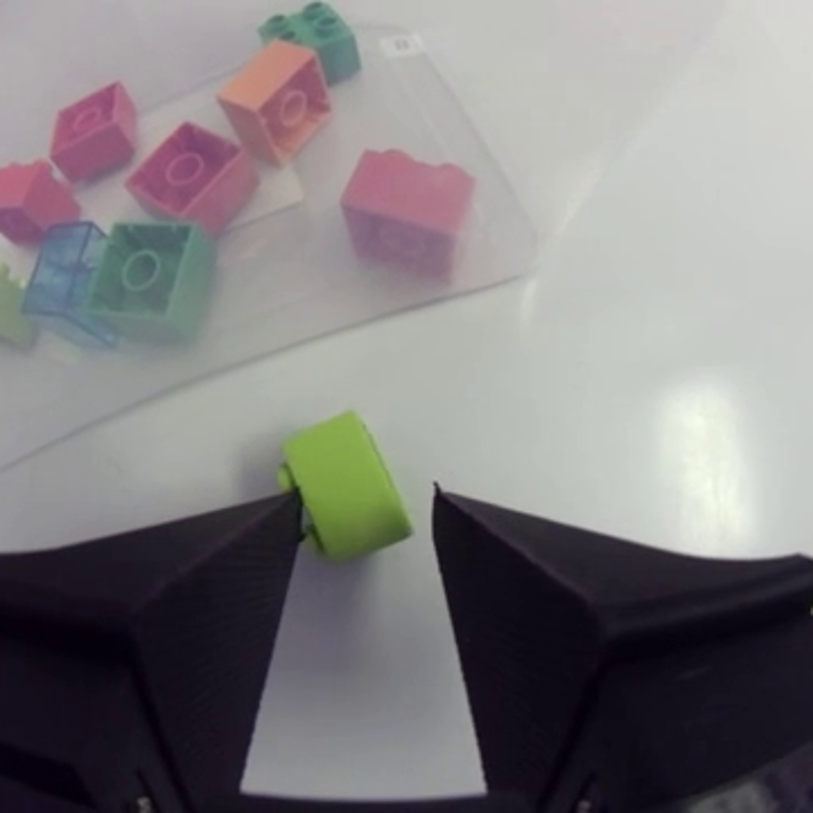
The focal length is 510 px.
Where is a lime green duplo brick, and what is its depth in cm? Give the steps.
Location: (333, 470)
Opposite edges: (311, 428), (369, 553)
Apparent size = √((369 − 311)² + (553 − 428)²) = 138 px
Real size ≈ 2.9 cm
Distance = focal length × real size / apparent size = 510 × 2.9 / 138 = 10.7 cm
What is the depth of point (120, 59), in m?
0.202
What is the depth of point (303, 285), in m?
0.158
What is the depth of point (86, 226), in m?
0.143
